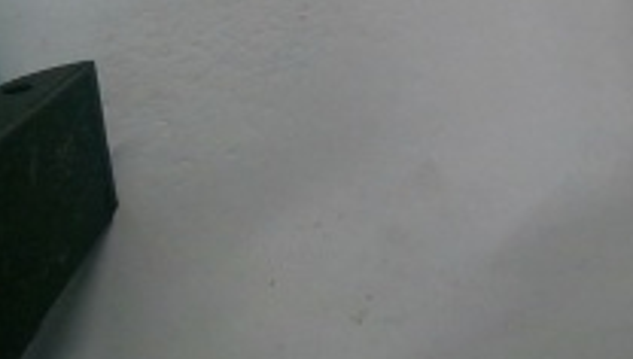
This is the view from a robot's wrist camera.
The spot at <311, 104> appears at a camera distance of one hundred four millimetres.
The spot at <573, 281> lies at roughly ninety-two millimetres from the camera.
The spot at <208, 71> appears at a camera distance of one hundred eight millimetres.
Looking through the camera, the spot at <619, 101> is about one hundred two millimetres away.
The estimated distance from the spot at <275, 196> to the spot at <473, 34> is forty-two millimetres.
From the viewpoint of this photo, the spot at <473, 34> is one hundred seven millimetres away.
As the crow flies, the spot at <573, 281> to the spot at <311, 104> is forty-seven millimetres.
